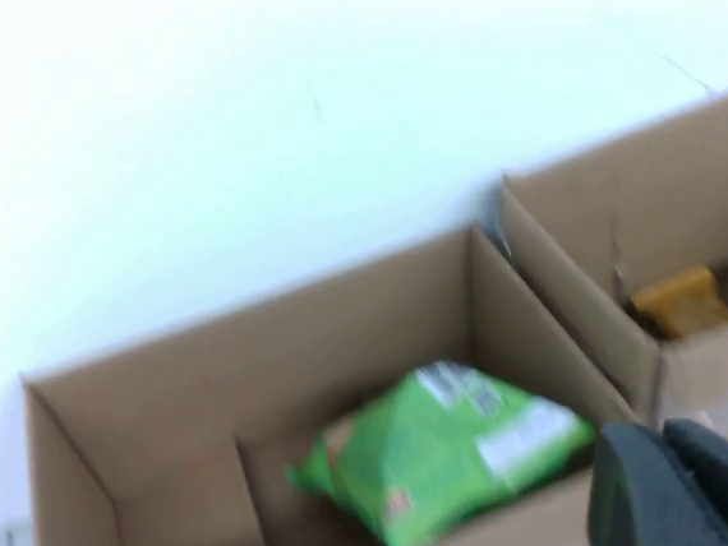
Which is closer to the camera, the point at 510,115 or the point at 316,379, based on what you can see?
the point at 510,115

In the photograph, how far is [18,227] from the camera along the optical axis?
41.1 centimetres

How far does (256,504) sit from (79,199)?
0.804ft

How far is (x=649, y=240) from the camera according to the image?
58.1cm

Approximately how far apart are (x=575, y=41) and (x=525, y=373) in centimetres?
20.7

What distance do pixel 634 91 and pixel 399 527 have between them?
0.316 meters

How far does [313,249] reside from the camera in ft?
1.622

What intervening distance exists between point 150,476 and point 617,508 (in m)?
0.503

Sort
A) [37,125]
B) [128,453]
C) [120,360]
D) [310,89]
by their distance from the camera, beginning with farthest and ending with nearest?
[128,453] → [120,360] → [310,89] → [37,125]

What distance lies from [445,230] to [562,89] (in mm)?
114

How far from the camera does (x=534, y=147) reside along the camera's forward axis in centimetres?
50.6

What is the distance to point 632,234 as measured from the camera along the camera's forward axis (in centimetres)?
57.0

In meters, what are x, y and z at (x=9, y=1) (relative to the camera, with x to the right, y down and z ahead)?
(-0.155, -0.119, 0.339)

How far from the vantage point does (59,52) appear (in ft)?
1.183

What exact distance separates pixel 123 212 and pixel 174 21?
0.112 metres

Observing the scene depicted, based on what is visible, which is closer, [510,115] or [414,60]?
[414,60]

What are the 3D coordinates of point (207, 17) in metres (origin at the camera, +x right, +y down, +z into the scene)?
(-0.075, -0.124, 0.375)

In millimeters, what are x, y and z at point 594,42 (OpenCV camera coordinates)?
(138, -138, 468)

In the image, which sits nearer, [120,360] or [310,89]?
[310,89]

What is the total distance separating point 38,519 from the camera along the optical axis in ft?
1.291

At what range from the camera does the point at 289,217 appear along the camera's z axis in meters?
0.471

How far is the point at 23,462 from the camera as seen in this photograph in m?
0.524

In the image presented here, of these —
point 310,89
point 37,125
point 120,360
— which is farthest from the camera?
point 120,360
